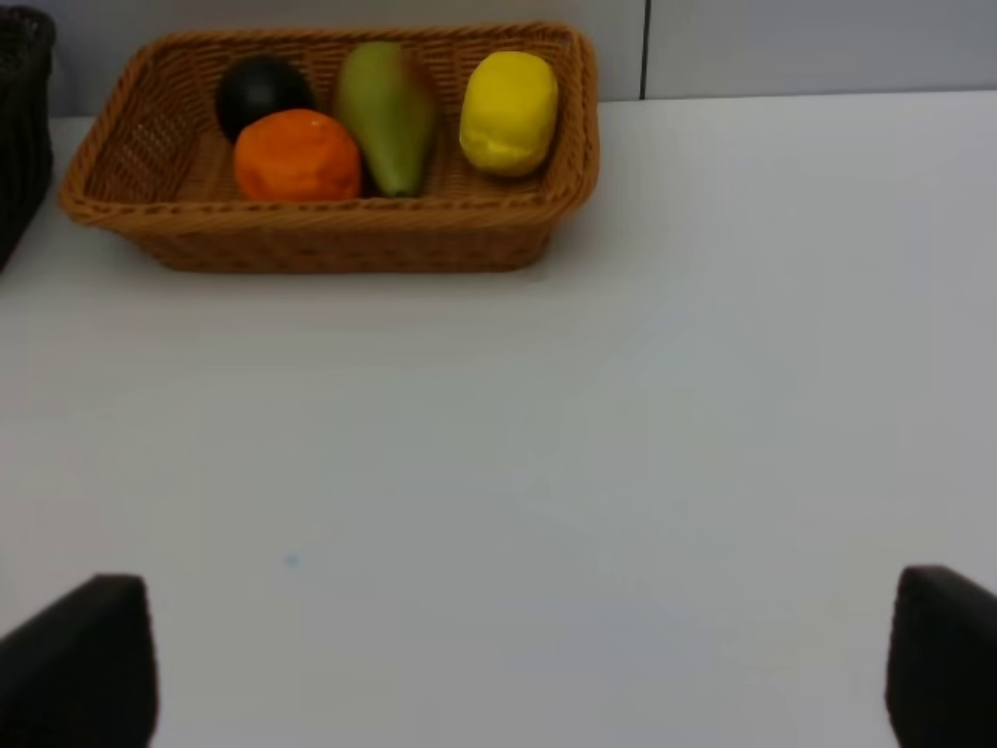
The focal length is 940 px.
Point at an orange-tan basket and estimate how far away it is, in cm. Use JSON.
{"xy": [312, 234], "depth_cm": 51.1}
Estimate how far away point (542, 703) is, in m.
0.381
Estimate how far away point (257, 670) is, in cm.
39.7
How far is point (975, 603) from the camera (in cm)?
10.4
